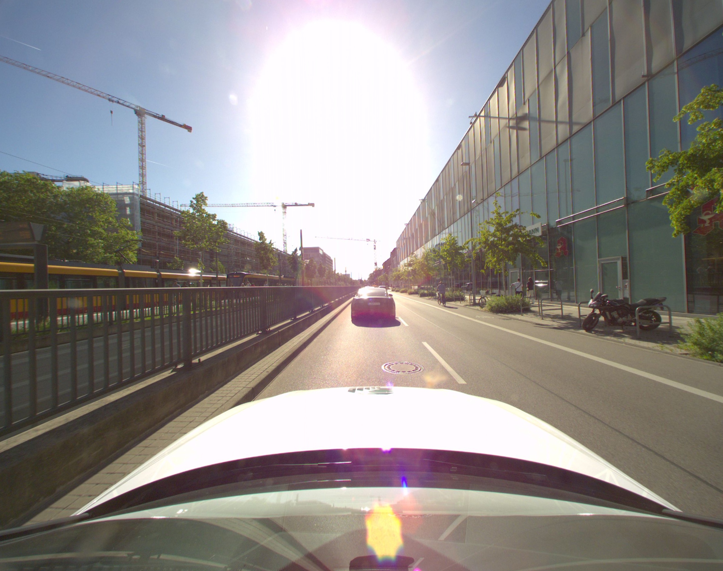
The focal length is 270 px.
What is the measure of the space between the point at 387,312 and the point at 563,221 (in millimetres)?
12161

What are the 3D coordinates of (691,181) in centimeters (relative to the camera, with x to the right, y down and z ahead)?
(602, -187, 501)

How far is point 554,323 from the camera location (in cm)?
994

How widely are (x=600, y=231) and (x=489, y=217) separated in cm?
497

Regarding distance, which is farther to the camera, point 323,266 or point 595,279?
point 323,266

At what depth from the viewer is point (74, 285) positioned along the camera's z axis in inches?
84.0

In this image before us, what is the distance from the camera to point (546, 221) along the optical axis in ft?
55.3

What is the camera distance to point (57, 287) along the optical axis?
198cm

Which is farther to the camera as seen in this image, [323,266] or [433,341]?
[323,266]

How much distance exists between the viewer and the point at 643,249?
11.0 metres

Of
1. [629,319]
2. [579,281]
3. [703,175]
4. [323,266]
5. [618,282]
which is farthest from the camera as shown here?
[323,266]

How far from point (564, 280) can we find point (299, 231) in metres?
32.7

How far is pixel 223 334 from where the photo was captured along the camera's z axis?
14.0 ft

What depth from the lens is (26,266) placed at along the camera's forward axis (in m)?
13.7

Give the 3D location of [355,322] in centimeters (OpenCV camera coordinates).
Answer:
(-45, 155, 1085)

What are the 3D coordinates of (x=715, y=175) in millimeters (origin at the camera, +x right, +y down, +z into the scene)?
(6123, -1873, 4740)

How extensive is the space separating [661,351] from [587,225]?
1009 cm

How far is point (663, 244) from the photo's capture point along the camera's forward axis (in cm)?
1027

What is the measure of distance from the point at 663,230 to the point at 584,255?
384cm

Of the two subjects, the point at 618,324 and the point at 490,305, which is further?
the point at 490,305

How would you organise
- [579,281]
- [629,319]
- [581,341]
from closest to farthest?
[581,341] < [629,319] < [579,281]

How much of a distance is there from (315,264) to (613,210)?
3788 cm

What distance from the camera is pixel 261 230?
24704 millimetres
